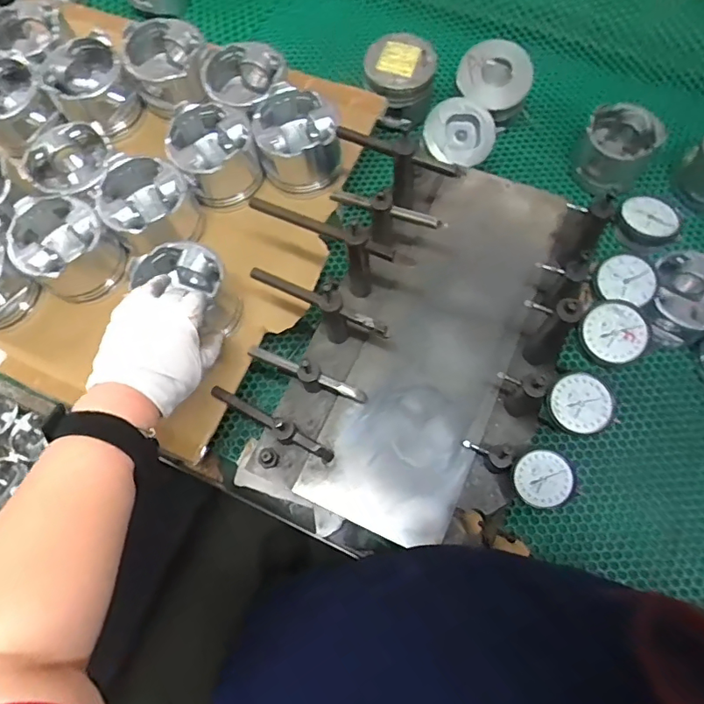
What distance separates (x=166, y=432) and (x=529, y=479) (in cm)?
37.7

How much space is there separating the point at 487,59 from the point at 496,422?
1.853ft

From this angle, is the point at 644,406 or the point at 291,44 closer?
the point at 644,406

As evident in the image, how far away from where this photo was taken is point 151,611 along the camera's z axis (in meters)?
1.137

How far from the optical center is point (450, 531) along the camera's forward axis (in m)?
0.471

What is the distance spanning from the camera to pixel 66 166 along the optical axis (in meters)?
0.618

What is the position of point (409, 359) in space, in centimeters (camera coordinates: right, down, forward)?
(6.1, 0.8, 52.5)

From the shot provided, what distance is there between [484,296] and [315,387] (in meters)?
0.212

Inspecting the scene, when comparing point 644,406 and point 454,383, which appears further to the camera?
point 644,406

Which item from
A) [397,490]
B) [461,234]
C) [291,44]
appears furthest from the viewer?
[291,44]

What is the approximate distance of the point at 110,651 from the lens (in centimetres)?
109.6

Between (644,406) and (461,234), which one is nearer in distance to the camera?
(461,234)

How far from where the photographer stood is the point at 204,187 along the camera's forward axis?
2.024 feet

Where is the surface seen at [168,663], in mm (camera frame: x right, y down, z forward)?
(-418, 708, 1129)

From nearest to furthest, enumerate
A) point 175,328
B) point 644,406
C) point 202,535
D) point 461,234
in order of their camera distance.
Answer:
point 175,328 < point 461,234 < point 644,406 < point 202,535

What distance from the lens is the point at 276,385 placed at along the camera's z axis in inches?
26.00

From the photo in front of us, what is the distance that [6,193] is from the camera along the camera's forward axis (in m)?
0.575

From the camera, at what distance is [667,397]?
0.656m

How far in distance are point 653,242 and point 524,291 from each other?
13.2 centimetres

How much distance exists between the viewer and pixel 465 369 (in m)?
0.520

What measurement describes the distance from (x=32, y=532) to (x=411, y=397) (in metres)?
0.338

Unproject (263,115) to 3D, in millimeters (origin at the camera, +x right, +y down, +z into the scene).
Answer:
(-108, -287, 601)

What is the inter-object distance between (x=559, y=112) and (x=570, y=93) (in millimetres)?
47
